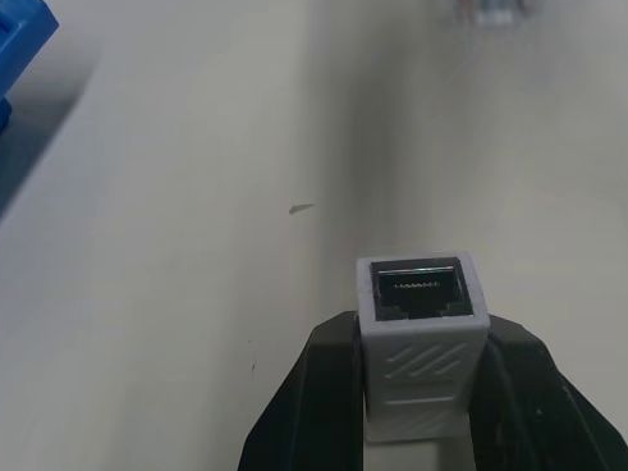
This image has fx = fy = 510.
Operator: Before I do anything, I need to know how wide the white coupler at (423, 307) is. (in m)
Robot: 0.020 m.
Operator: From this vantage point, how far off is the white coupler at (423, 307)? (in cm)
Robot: 8.5 cm.
